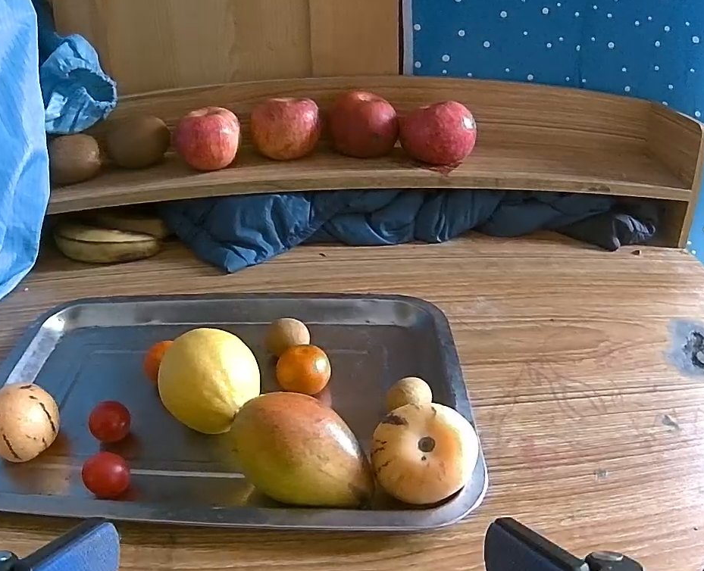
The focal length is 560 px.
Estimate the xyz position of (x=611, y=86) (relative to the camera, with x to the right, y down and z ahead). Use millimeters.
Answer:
(299, -239, 577)

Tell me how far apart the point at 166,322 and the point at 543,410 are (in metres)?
0.272

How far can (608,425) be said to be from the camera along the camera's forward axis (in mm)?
318

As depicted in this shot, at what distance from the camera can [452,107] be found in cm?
49.2

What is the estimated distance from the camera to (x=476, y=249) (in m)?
0.517

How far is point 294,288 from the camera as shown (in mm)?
453

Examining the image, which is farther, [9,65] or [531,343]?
[9,65]

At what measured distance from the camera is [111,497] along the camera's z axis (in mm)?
259

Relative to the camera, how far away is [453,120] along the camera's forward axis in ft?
1.601

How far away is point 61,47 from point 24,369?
12.50 inches

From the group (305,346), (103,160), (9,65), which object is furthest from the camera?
(103,160)

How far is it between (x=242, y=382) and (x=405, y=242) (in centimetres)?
27.5

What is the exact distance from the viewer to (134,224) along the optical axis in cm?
51.4

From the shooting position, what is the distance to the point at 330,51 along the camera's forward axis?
546 mm

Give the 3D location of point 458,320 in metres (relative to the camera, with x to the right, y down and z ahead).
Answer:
(0.079, 0.025, 0.414)

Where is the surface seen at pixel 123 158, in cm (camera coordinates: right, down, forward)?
(-21.6, -13.0, 50.8)

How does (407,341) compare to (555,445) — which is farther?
(407,341)

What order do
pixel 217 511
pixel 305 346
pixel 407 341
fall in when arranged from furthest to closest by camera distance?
pixel 407 341, pixel 305 346, pixel 217 511

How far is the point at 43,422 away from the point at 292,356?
152 mm

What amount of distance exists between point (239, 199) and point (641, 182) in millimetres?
391

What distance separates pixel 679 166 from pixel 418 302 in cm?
36.5

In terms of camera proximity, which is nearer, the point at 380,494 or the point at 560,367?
the point at 380,494

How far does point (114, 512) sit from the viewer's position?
9.38 inches
